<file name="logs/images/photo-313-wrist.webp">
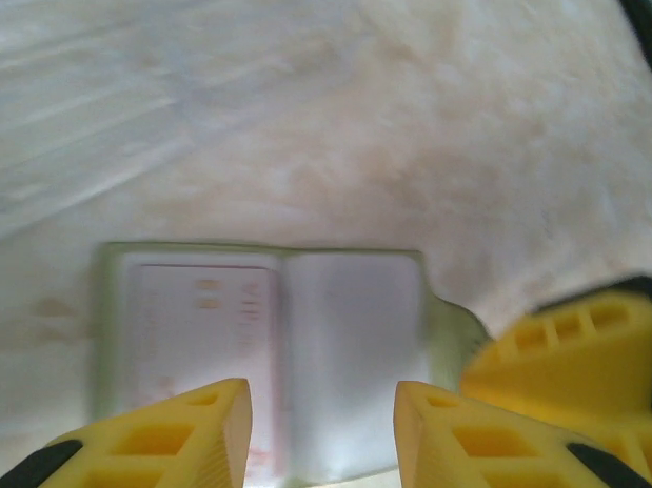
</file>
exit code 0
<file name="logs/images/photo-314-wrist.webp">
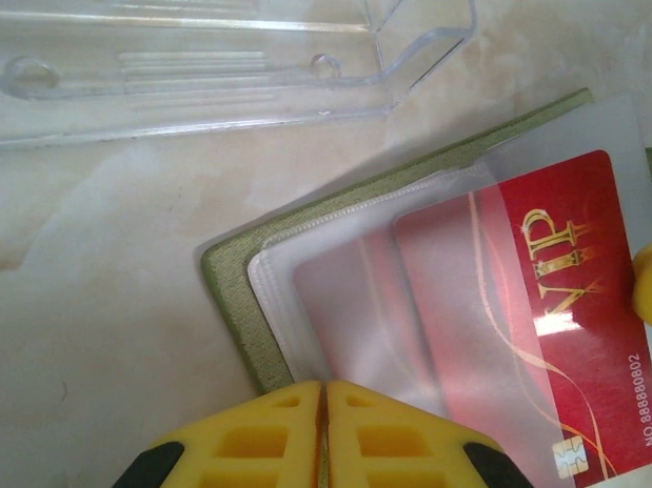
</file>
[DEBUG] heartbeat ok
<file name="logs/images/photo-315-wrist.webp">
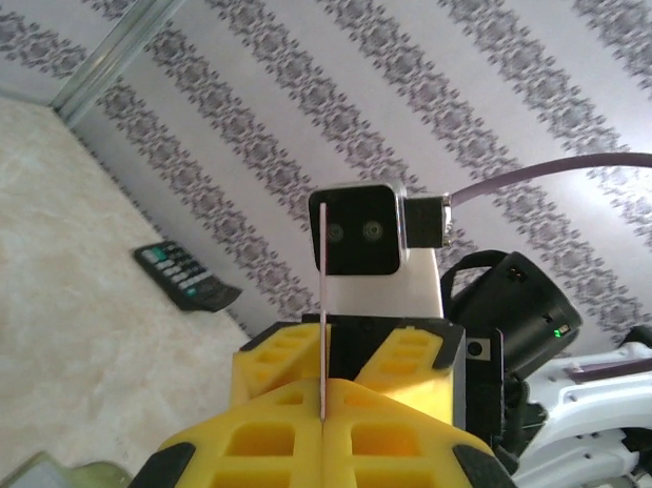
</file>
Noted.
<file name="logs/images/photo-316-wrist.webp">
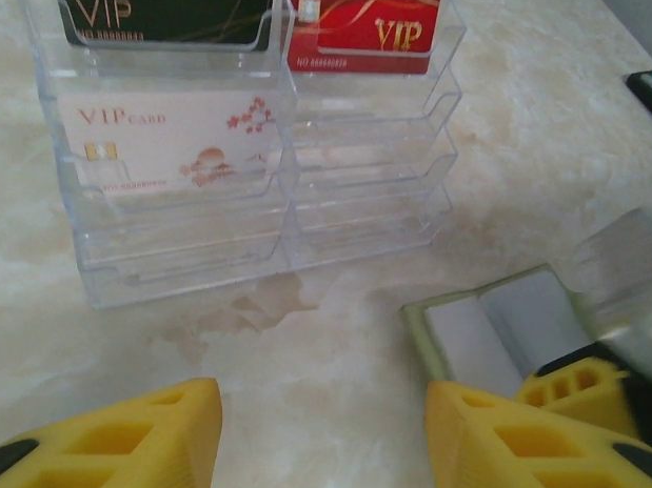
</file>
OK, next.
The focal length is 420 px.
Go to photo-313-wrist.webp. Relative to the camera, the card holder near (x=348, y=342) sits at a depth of 18.9 centimetres.
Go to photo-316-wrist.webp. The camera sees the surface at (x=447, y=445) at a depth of 7.9 centimetres.
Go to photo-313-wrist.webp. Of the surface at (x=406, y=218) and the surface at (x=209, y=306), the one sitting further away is the surface at (x=406, y=218).
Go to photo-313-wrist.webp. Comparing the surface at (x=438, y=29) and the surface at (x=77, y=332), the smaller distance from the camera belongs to the surface at (x=77, y=332).
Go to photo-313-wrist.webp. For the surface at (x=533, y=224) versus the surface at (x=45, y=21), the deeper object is the surface at (x=533, y=224).
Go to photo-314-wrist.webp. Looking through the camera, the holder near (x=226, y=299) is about 8.8 centimetres away.
